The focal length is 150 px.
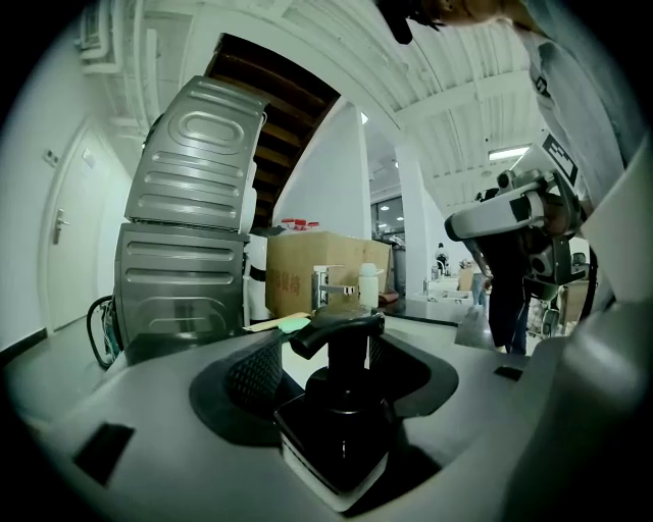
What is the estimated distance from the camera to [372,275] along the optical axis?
640mm

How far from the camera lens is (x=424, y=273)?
1505mm

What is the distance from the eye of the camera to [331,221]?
1.365m

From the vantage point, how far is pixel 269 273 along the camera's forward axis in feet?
2.844

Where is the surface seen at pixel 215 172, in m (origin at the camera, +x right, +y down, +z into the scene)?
(-0.489, -0.382, 0.538)

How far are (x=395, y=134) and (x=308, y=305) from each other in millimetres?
2336

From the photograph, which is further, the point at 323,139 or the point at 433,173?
the point at 433,173

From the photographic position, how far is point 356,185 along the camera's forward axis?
3.806ft

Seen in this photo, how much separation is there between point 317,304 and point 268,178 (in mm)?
2064

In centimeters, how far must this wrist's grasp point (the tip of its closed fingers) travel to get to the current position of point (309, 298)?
51.4

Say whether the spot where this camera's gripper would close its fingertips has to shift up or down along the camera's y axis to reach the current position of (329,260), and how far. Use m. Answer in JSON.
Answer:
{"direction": "up", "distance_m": 0.049}

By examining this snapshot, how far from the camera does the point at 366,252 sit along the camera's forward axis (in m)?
0.770

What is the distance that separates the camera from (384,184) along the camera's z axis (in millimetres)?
3304

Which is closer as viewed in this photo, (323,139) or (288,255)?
(288,255)

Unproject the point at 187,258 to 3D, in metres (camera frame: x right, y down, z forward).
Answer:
(-0.521, -0.004, 0.459)

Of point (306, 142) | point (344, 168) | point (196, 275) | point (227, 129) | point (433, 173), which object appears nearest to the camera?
point (196, 275)

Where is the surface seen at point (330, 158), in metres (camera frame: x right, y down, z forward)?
(0.029, -1.024, 1.397)

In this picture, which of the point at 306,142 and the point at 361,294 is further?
the point at 306,142

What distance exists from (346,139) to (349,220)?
2.711ft

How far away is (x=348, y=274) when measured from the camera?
0.662 m

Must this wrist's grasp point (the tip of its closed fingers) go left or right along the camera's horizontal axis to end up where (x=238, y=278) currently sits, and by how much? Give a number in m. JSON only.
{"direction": "left", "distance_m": 0.381}

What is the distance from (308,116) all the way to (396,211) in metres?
3.020

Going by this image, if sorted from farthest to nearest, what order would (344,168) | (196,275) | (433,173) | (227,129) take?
(433,173) > (344,168) > (227,129) > (196,275)

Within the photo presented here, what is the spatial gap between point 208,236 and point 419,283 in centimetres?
185.0

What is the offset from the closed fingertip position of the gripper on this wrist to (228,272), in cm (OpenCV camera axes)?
(-41.2, 0.1, 45.5)

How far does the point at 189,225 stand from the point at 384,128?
224.3 cm

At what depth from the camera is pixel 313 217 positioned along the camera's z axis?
5.107 ft
